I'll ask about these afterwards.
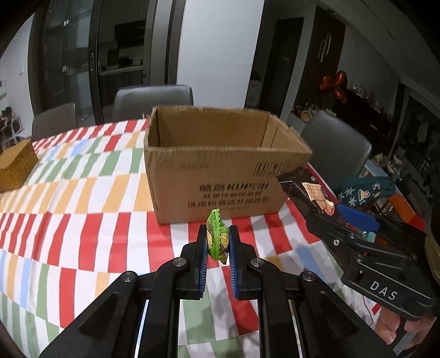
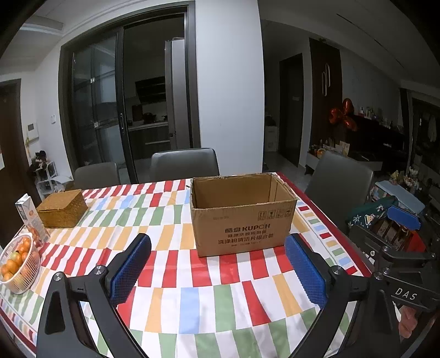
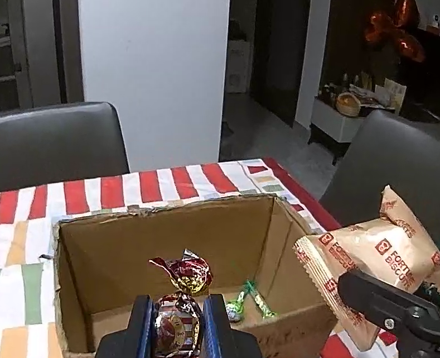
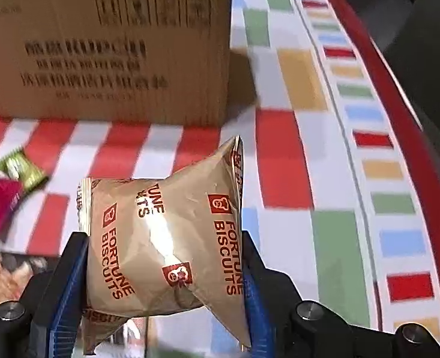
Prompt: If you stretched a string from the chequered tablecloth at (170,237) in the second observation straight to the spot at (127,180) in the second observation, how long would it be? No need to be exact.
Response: The distance is about 157 cm.

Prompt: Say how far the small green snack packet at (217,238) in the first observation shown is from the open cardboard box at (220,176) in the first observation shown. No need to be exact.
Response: That's roughly 12 cm.

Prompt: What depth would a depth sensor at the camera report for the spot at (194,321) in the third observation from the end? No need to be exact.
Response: 25 cm, roughly.

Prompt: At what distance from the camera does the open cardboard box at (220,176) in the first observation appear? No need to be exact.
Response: 22 cm from the camera.

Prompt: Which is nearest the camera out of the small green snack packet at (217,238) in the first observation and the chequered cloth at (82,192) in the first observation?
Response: The small green snack packet.

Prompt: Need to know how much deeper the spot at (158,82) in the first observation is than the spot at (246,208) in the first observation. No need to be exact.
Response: 92 cm more distance.

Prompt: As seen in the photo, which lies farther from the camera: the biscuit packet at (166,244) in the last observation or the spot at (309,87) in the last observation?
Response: Looks like the spot at (309,87) in the last observation.

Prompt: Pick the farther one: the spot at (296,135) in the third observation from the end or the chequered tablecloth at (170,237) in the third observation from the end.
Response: Probably the spot at (296,135) in the third observation from the end.

